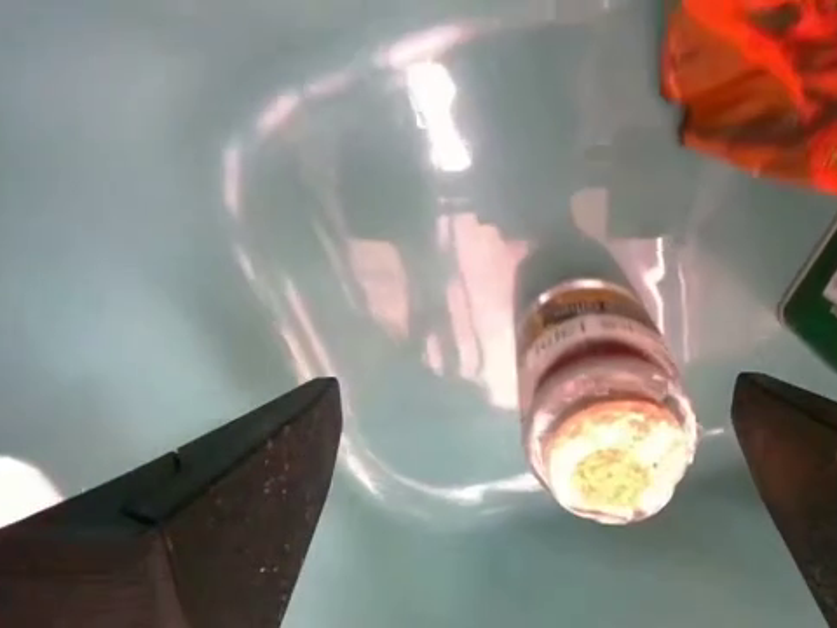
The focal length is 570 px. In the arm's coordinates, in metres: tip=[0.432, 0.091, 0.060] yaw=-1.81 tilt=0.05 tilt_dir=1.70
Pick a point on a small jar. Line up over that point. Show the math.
Small jar: at (605, 410)
Spot straight below the gripper: (548, 348)
Offset right in the picture ≈ 0.011 m
Offset up in the picture ≈ -0.004 m
Picture right, in the arm's axes = (cos(yaw), sin(yaw)) = (cos(-1.81), sin(-1.81)) = (-0.237, -0.972)
Picture up, in the arm's axes = (-sin(yaw), cos(yaw)) = (0.972, -0.237)
Move = offset right × picture right + offset up × picture up = 0.011 × (-0.237, -0.972) + (-0.004) × (0.972, -0.237) = (-0.006, -0.010) m
New position = tip + move = (0.432, 0.091) + (-0.006, -0.010) = (0.426, 0.081) m
Length of the move = √((-0.006)² + (-0.010)²) = 0.012 m
Lined up before moving (within 0.02 m)? 0.012 < 0.02, so yes
